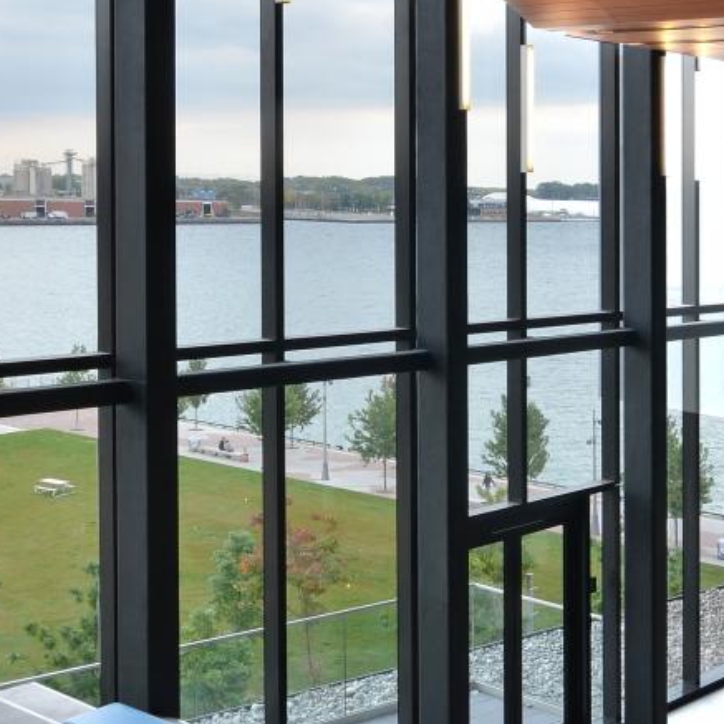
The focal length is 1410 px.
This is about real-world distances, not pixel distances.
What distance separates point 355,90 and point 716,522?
5748mm

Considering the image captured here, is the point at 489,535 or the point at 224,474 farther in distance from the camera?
the point at 489,535

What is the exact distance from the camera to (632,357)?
36.5ft

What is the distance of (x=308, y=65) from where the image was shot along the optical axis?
8727mm

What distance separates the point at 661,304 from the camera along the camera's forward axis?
1113cm

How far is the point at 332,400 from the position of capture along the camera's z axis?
29.3ft

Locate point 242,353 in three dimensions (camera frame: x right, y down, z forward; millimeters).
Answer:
(-694, -56, 8344)

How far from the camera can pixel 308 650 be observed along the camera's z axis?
8962 millimetres

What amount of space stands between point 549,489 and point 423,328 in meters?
2.09

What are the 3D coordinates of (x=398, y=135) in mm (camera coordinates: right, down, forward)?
(245, -1517, 9325)

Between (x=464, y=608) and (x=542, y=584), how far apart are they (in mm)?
1285

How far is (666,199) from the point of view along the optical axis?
11.6 m

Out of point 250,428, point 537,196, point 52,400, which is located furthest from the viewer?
point 537,196

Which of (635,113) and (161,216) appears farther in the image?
(635,113)

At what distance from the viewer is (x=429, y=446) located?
9362mm

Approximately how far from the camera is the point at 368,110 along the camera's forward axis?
9140 mm

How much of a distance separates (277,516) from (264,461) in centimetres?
35

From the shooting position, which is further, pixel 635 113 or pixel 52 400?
pixel 635 113

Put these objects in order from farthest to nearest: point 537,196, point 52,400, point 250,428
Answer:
1. point 537,196
2. point 250,428
3. point 52,400

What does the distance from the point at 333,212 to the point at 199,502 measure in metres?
2.01

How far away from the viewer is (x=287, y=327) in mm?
8609

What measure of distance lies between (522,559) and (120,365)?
4.04 m

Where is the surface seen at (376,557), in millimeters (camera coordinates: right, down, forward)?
(106, 1282, 9414)
